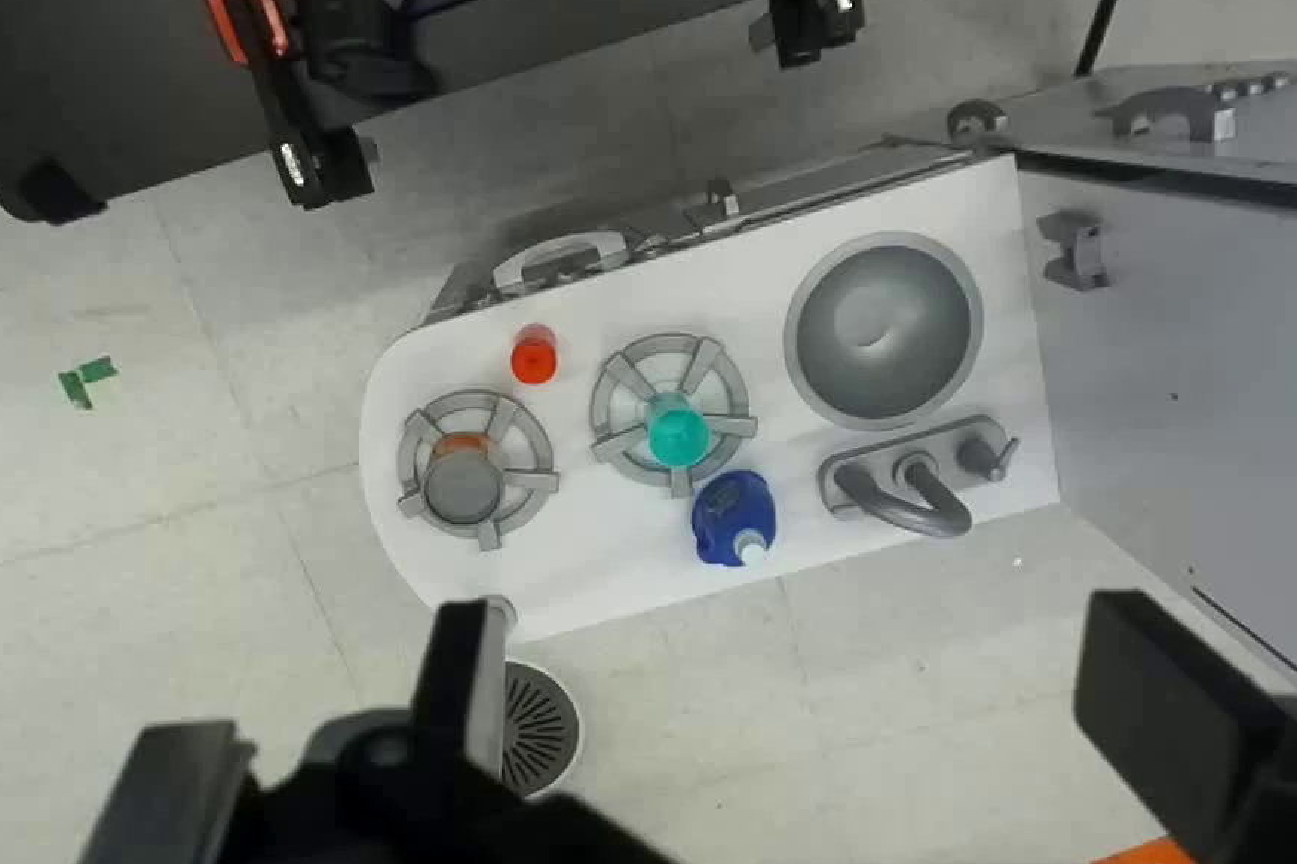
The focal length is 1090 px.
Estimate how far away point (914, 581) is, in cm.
148.8
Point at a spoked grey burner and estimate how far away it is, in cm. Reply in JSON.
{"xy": [474, 447], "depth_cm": 87.7}
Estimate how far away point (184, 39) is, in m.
0.769
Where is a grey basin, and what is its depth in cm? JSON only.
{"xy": [889, 313], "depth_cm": 91.2}
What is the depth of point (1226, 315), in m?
0.622
